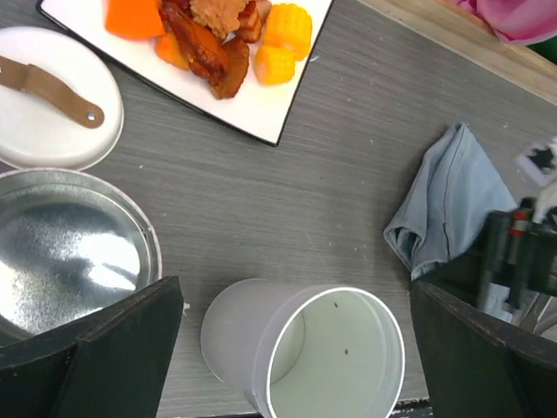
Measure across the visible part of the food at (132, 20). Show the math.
Actual span ~ 4.3 cm
Opposite edges: (106, 20), (160, 20)
Span in pixels = 160 - 106 = 54 px
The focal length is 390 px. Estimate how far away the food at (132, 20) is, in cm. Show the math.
Depth = focal length * actual span / span in pixels = 390 * 4.3 / 54 = 31.1 cm
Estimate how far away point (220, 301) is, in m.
0.343
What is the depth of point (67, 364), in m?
0.075
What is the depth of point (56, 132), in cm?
28.7
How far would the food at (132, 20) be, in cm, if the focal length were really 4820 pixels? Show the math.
Depth = focal length * actual span / span in pixels = 4820 * 4.3 / 54 = 383.8 cm
